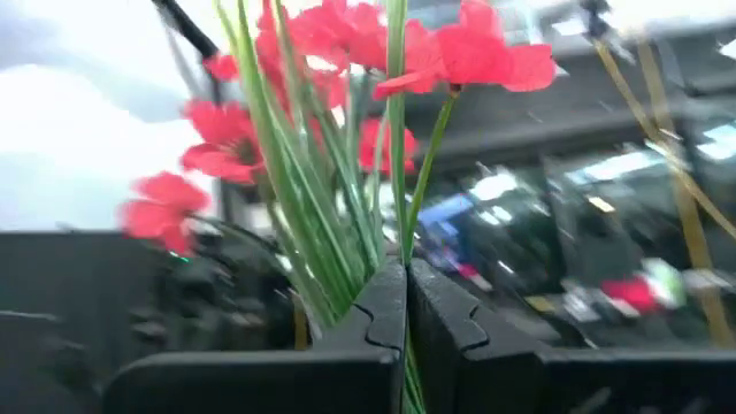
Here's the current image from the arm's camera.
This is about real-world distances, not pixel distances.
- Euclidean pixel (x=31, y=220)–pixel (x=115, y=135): 93cm
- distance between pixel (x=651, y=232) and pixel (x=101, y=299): 420cm
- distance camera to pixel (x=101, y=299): 208cm
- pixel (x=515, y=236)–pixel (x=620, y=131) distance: 136cm
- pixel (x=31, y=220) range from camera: 232cm
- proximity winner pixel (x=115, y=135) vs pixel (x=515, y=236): Pixel (x=115, y=135)
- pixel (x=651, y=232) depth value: 329cm
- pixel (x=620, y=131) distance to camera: 344cm
